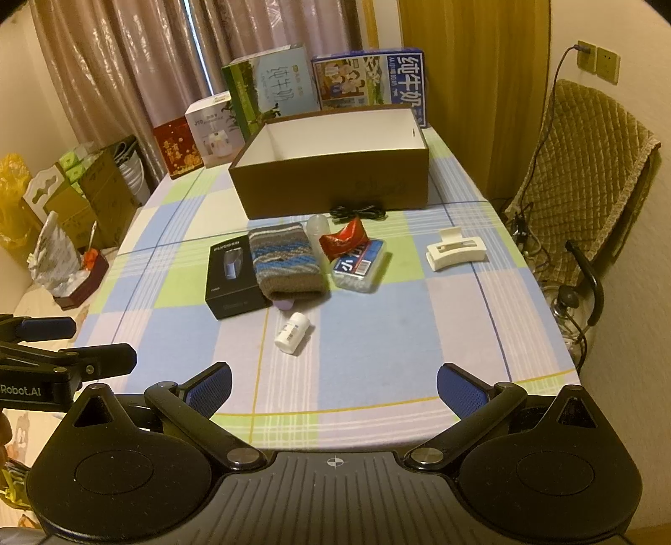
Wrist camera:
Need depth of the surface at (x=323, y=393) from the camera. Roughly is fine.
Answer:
35 cm
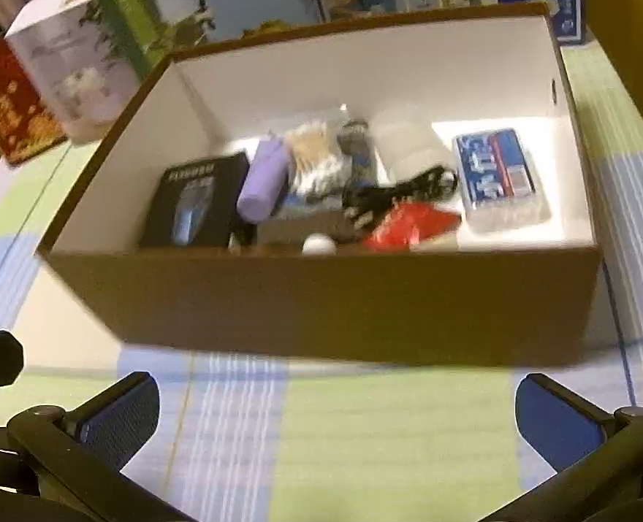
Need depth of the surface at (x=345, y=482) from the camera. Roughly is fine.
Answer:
31 cm
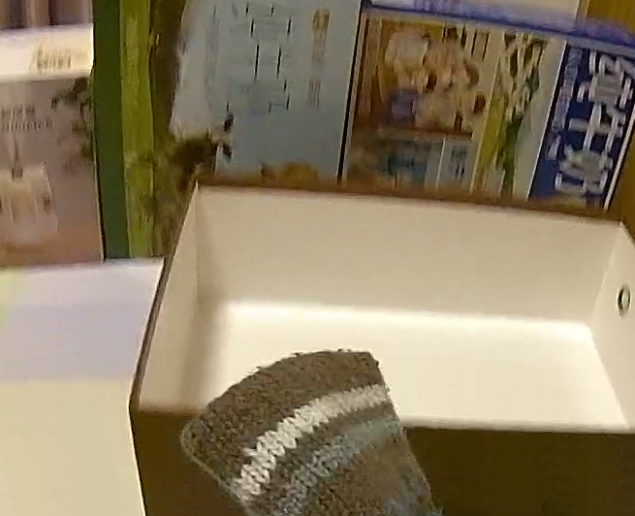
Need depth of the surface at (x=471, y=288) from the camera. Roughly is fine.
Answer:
59 cm
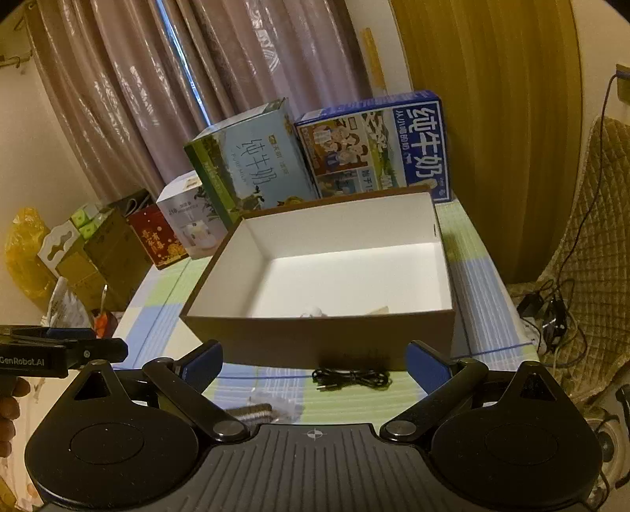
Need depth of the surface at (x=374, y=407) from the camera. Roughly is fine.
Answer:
33 cm
